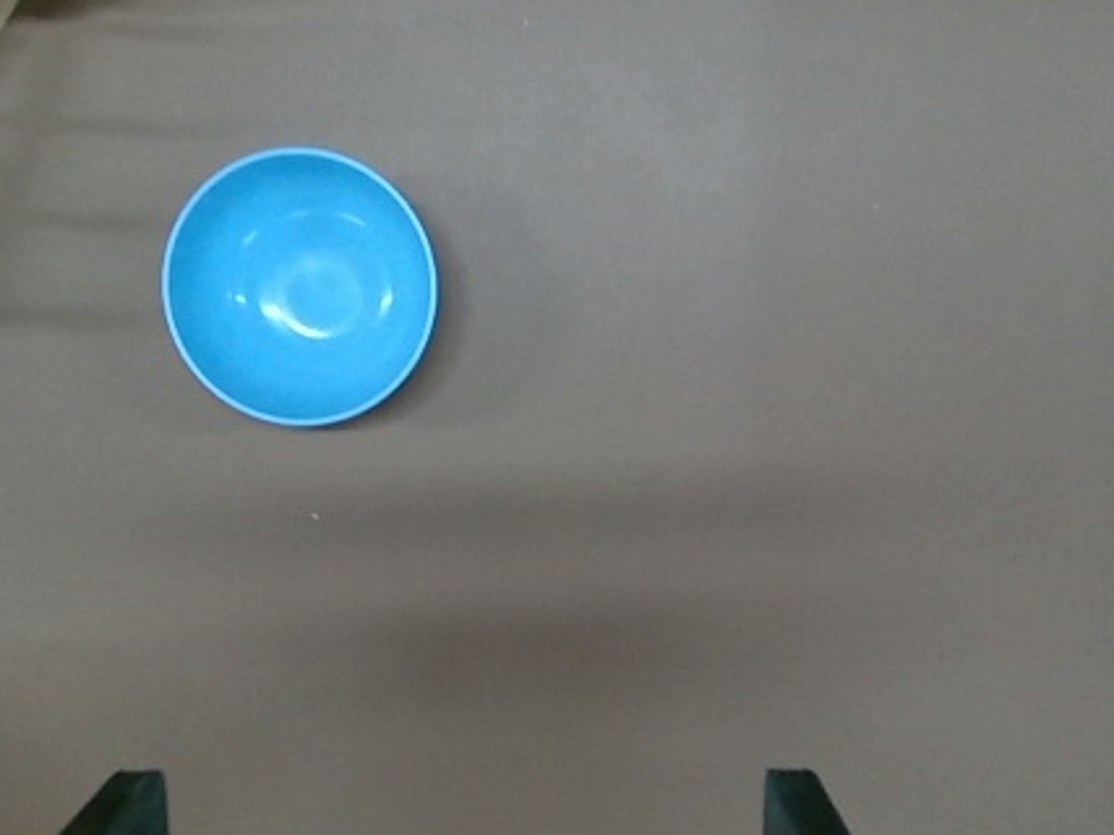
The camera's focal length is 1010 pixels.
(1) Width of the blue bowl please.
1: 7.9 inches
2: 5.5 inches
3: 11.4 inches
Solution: 2
